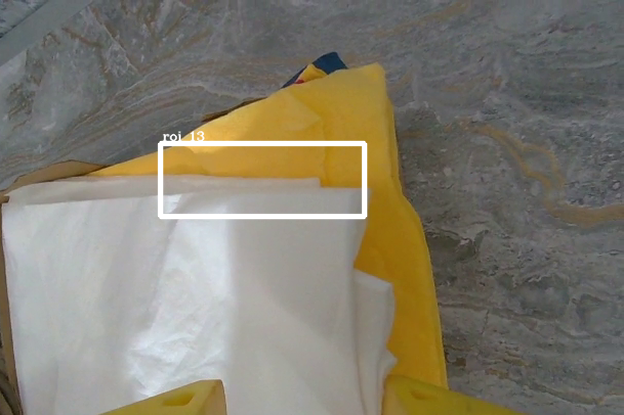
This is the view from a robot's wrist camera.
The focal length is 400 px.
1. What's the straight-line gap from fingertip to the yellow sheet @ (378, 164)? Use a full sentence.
From the end effector fingertips to the yellow sheet @ (378, 164) it is 5.9 centimeters.
